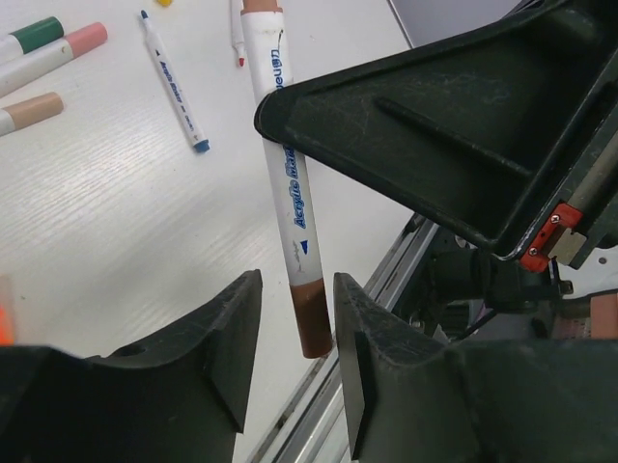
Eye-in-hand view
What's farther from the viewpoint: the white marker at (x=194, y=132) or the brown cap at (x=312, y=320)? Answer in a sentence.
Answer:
Depth comparison of the white marker at (x=194, y=132) and the brown cap at (x=312, y=320): the farther is the white marker.
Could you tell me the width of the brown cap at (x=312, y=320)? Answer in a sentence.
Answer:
The physical width of the brown cap at (x=312, y=320) comes out to 11 mm.
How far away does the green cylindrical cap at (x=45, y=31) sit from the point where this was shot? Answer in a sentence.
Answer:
In camera coordinates, the green cylindrical cap at (x=45, y=31) has a depth of 233 mm.
